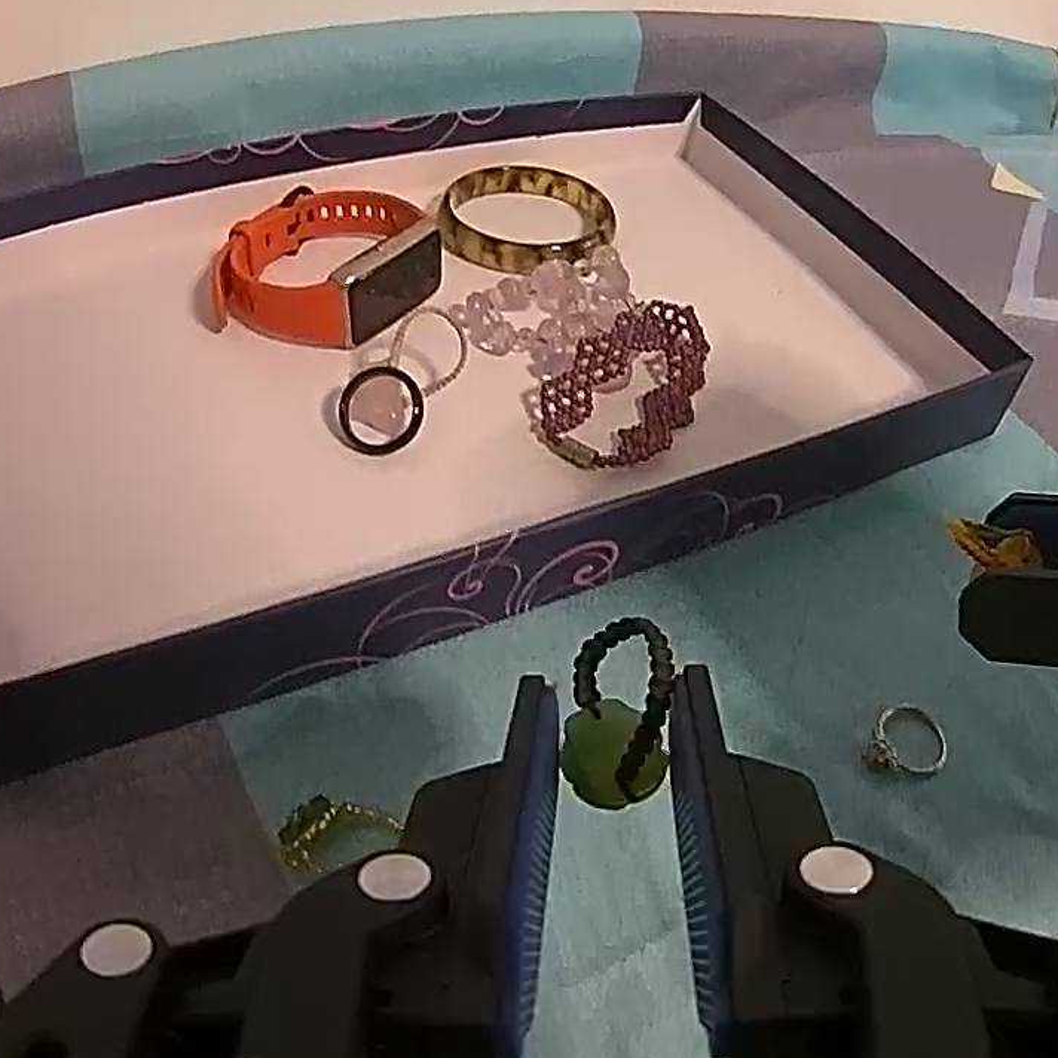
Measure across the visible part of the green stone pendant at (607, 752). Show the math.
Actual span ≈ 1.6 cm
Edges: (579, 710), (639, 800)
Span in pixels = √((639 - 579)² + (800 - 710)²) = 108 px
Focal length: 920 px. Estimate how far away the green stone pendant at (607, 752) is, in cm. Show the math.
Distance from the camera = focal length · actual span / span in pixels = 920 · 1.6 / 108 = 13.6 cm
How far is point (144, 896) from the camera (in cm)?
14.1
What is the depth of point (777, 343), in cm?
28.9
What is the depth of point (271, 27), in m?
0.325
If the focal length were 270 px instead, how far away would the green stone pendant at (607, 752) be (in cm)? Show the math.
Distance from the camera = focal length · actual span / span in pixels = 270 · 1.6 / 108 = 4.0 cm
